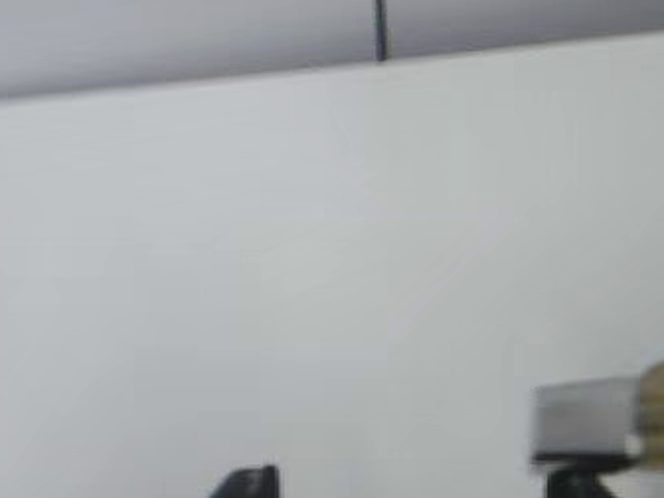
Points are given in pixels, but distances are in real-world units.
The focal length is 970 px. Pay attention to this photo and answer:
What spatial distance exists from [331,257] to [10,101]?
0.558 feet

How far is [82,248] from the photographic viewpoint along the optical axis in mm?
384

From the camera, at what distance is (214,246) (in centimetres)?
38.1

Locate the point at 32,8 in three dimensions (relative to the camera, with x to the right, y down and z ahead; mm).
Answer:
(-136, -109, 458)

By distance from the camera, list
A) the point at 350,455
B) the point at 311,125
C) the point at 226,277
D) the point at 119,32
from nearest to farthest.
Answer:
the point at 350,455, the point at 226,277, the point at 311,125, the point at 119,32

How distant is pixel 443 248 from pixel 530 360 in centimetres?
6.0

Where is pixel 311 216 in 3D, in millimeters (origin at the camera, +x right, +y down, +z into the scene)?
(-8, -13, 387)

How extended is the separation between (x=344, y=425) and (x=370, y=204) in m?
0.101

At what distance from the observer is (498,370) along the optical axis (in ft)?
1.101

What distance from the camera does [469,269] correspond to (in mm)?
365

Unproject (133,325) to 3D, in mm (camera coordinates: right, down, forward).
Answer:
(-72, 28, 358)

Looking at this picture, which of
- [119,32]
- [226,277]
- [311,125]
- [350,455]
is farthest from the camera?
[119,32]

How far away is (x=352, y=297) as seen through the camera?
360 mm

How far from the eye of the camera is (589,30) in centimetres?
51.9

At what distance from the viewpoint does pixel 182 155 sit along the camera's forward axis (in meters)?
0.413

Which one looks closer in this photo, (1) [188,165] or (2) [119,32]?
(1) [188,165]

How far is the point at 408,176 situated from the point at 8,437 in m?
0.180

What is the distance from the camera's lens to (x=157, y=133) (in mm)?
423

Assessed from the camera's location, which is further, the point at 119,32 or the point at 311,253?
the point at 119,32

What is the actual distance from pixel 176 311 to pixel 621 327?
16.2 centimetres

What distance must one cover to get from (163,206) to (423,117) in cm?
11.7

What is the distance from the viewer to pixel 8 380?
0.347 metres
